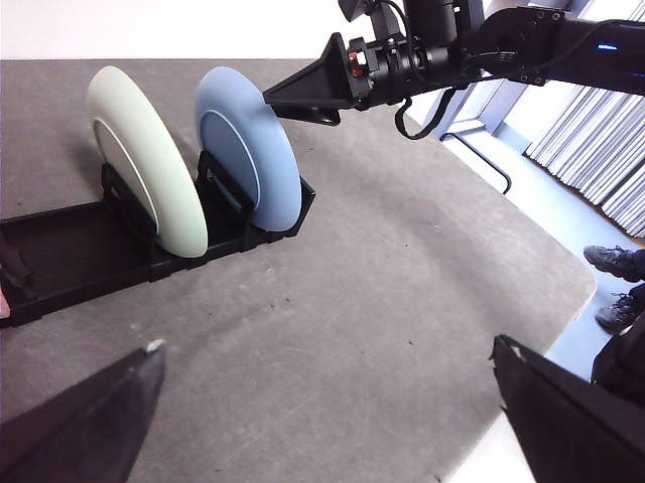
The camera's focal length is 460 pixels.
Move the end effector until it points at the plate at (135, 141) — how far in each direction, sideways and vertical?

0.160m left, 0.017m up.

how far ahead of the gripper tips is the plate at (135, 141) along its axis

About 0.275m.

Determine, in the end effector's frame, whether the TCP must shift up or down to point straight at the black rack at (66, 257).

Down.

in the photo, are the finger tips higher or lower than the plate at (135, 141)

Lower.

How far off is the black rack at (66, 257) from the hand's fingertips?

About 0.439m.

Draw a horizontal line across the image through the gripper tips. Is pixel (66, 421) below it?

Yes.

